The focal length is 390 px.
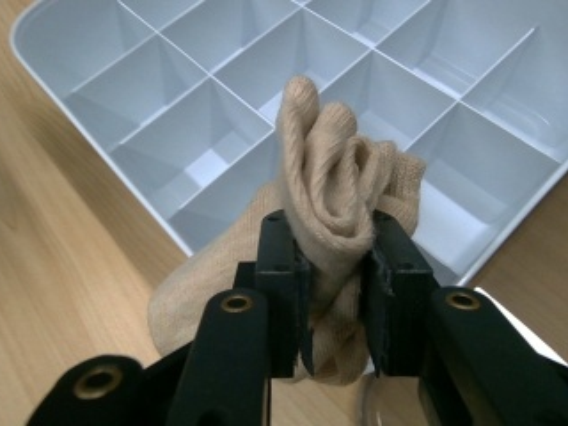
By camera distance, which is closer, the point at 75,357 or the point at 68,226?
the point at 75,357

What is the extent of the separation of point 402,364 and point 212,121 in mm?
226

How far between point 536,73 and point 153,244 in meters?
0.273

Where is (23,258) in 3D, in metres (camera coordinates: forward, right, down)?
(0.275, -0.183, 0.032)

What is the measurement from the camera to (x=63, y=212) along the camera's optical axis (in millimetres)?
286

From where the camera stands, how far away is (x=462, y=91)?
0.910ft

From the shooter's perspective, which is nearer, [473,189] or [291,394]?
[291,394]

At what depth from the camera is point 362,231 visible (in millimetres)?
80

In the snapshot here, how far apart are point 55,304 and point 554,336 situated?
30.0cm

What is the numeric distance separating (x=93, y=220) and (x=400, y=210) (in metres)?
0.245

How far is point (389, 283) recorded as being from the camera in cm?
7.1

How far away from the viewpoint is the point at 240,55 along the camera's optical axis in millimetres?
248

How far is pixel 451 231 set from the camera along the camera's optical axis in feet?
0.766

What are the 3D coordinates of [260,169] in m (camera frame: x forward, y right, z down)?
(0.232, -0.014, -0.026)

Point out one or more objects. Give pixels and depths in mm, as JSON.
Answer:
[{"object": "sock", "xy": [334, 190], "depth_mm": 84}]

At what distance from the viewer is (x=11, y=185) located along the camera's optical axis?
0.304 meters

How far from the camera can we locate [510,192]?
0.733 feet
